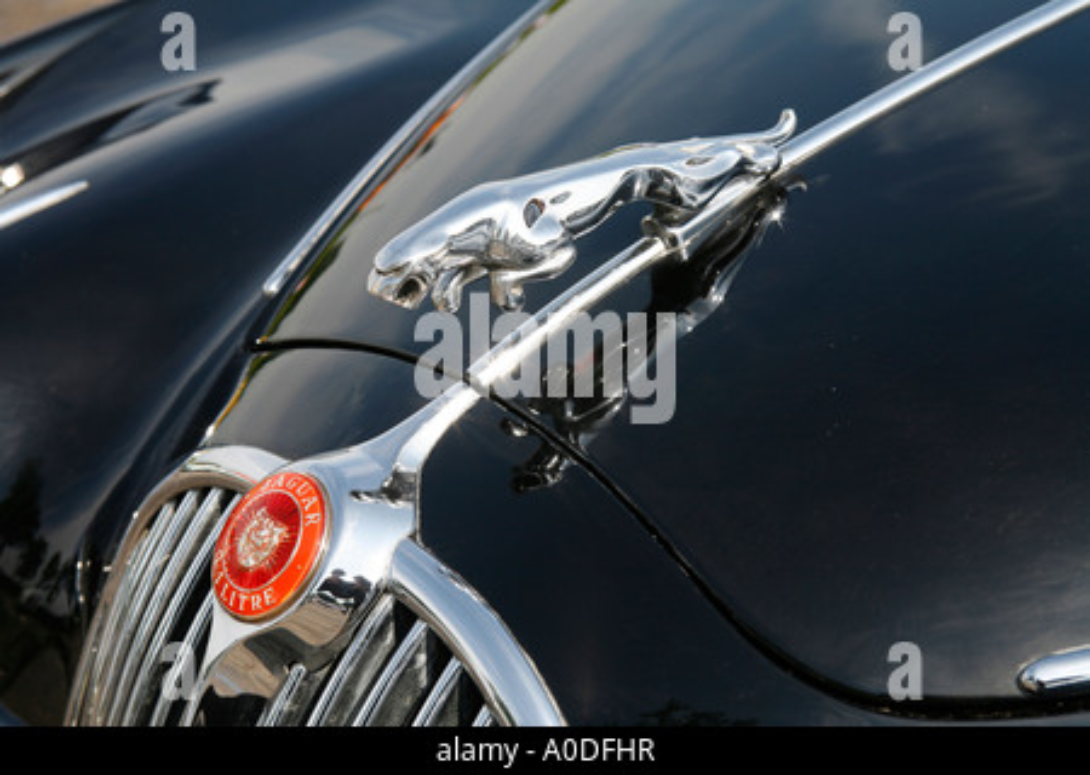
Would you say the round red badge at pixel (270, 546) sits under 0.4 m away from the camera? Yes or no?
No
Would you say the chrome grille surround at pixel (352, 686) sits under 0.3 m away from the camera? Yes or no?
No
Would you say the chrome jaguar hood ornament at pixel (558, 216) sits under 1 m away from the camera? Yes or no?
Yes
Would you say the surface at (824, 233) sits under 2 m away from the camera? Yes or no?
Yes
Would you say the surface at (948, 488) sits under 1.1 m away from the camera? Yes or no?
Yes
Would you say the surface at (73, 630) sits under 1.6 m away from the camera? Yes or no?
Yes
